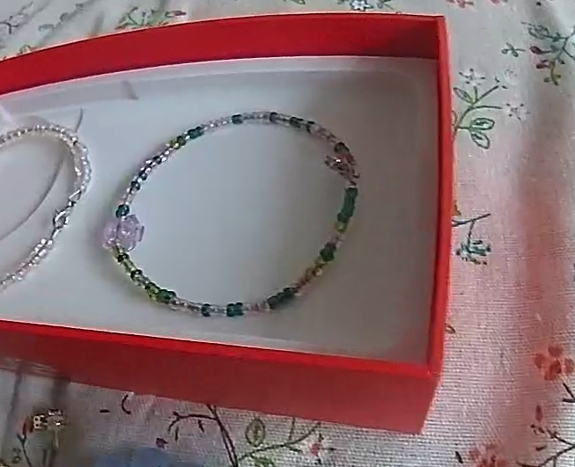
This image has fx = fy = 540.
The surface at [34, 427] to the surface at [8, 127], how far? (in cm) 10.7 centimetres
How far is the surface at [8, 127] from me, looking through this camera? (in cm) 17.4 centimetres
what is distance of the surface at [34, 427] to the camera
(in cm) 15.7 centimetres
What distance separates the surface at [364, 89] from the surface at [558, 340]? (in cm) 8.7 centimetres
The surface at [504, 236] or the surface at [558, 340]: which one is farther away from the camera? the surface at [504, 236]
How far is the surface at [364, 89] from me, looking through this camera? (in cm) 13.9 centimetres
Estimate depth: the surface at [192, 127]. (in cm) 15.3 centimetres
What is the distance between the camera and the surface at [501, 287]? (in cm) 15.4 centimetres
